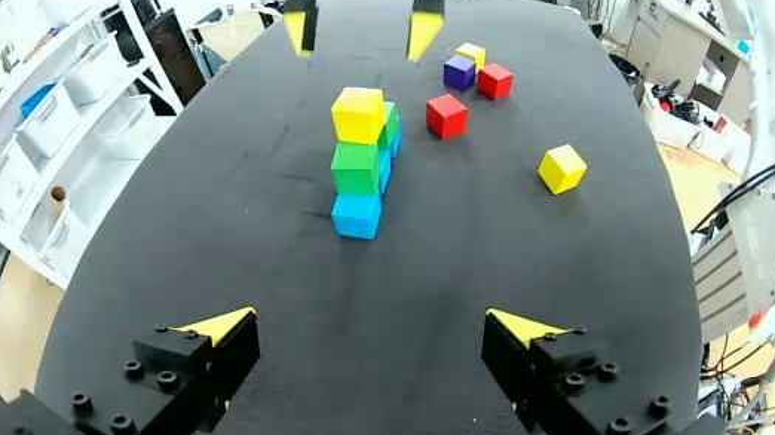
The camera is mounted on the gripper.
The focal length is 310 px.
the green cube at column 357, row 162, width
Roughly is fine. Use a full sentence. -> A gripper closing on the green cube at column 357, row 162 needs an opening of about 3 cm.
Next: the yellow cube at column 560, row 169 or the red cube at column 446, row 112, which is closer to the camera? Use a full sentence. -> Of the red cube at column 446, row 112 and the yellow cube at column 560, row 169, the one nearer the lens is the yellow cube.
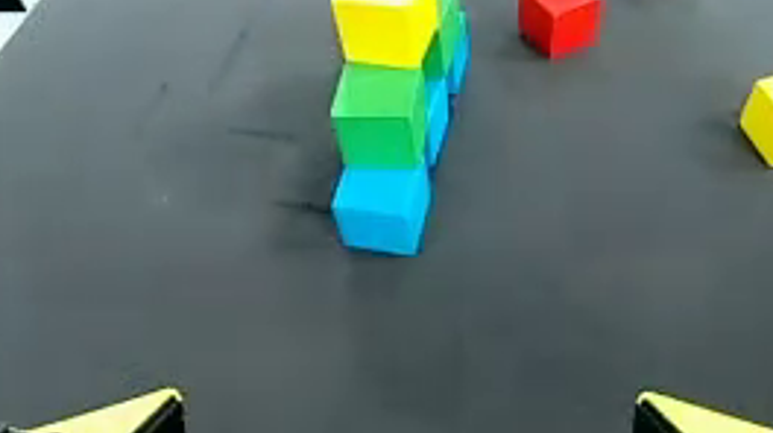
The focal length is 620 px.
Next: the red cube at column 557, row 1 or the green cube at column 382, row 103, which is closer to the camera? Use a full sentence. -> Of the green cube at column 382, row 103 and the red cube at column 557, row 1, the one nearer the lens is the green cube.
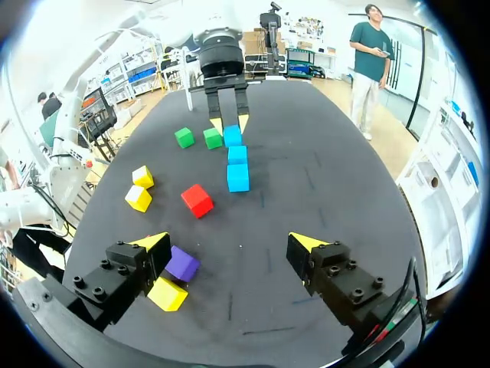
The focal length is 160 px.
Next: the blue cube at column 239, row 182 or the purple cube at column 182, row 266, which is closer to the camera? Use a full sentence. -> Of the purple cube at column 182, row 266 and the blue cube at column 239, row 182, the one nearer the lens is the purple cube.
